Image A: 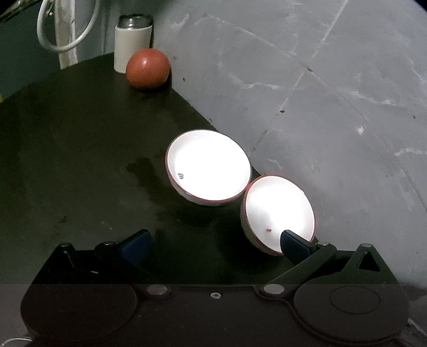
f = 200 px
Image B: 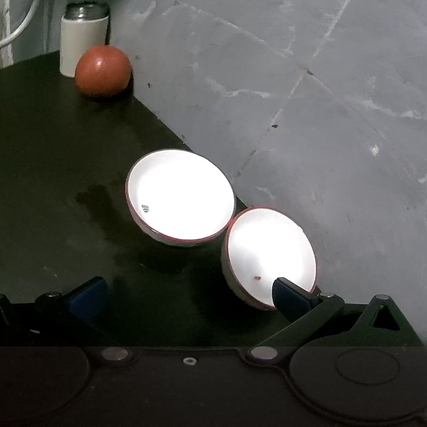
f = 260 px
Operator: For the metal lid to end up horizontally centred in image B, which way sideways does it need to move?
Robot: right
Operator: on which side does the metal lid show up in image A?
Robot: left
